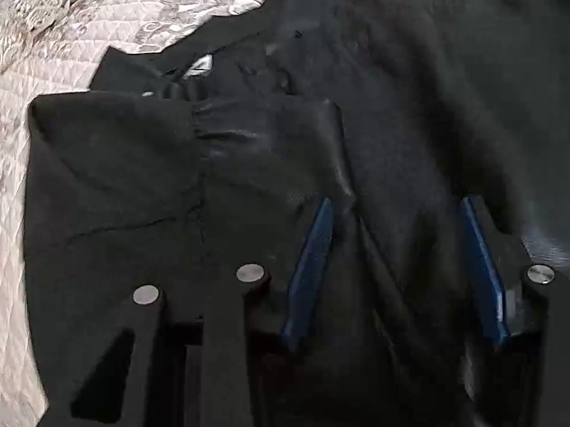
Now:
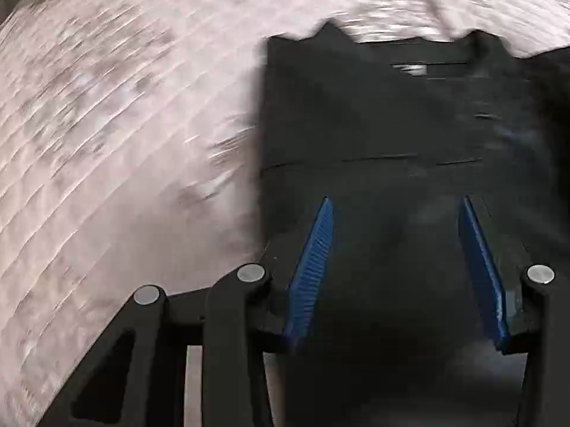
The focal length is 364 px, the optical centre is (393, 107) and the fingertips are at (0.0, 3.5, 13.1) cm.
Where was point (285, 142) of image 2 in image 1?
[38, 225]
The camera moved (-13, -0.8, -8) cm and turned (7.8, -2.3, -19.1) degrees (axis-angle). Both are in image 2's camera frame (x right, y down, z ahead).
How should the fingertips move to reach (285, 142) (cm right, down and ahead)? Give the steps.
Same point in image 1: (38, 225)
Lens distortion: too large to triangulate
Depth by eye ≈ 19.3 cm
Right of the camera ≈ -5.9 cm
Down from the camera ≈ 1.9 cm
Offset = (right, down, depth) - fingertips = (-5.9, 1.9, 19.3) - (0.0, 3.5, 13.1) = (-5.9, -1.6, 6.2) cm
Between the fingers? no
